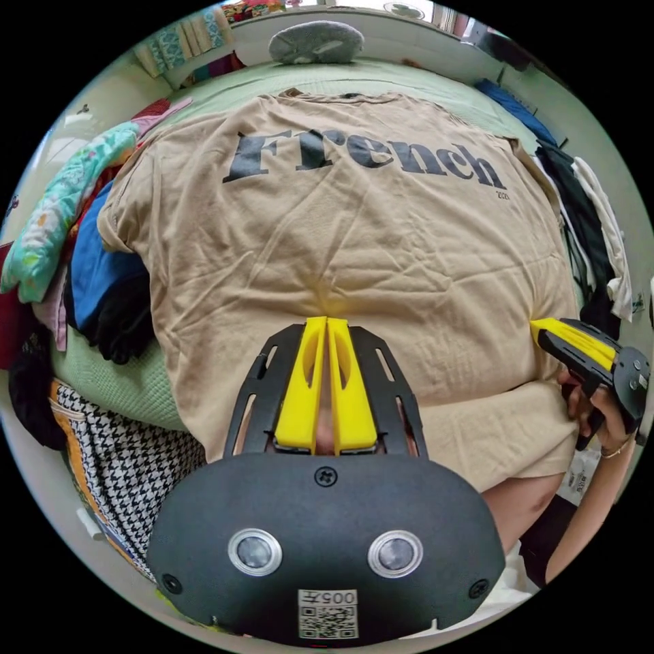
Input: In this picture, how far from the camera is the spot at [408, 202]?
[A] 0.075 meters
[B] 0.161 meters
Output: B
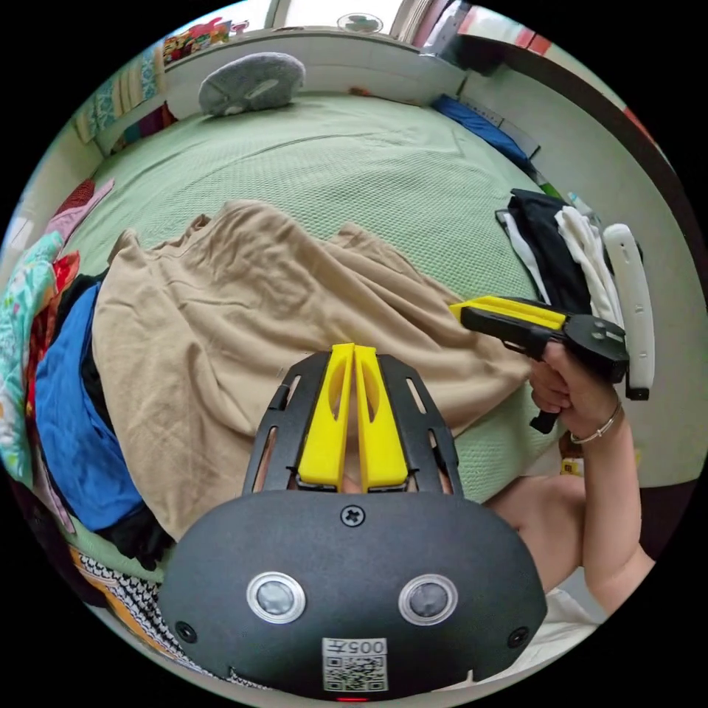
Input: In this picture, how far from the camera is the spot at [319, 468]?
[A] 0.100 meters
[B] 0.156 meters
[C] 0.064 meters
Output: C
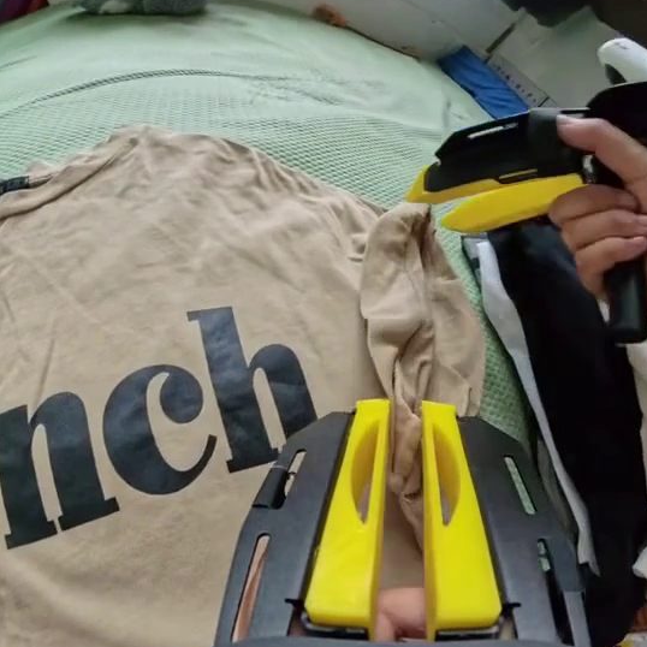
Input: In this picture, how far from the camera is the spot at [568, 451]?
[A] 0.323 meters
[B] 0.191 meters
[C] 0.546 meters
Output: B
